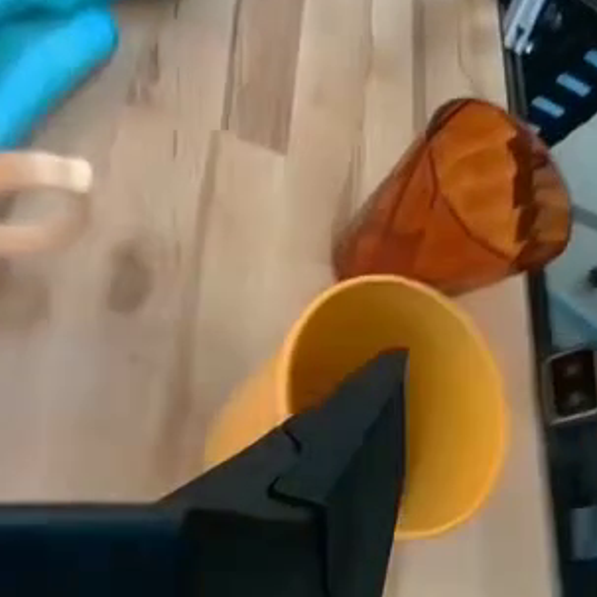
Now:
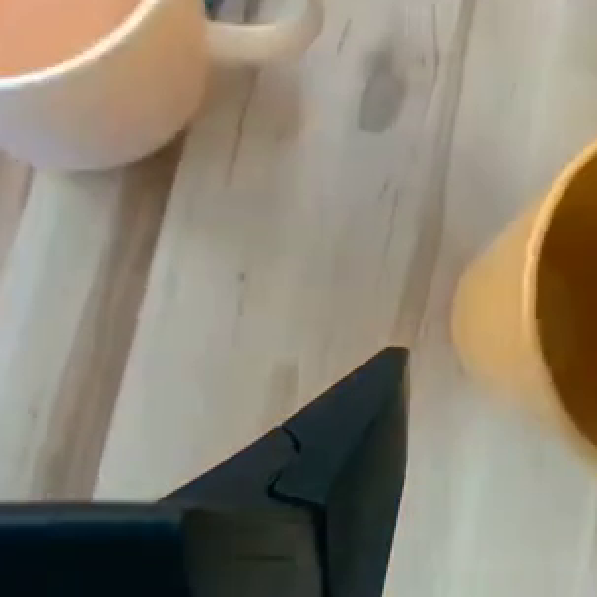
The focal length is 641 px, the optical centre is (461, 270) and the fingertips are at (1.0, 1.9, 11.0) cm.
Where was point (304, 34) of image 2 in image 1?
[68, 234]
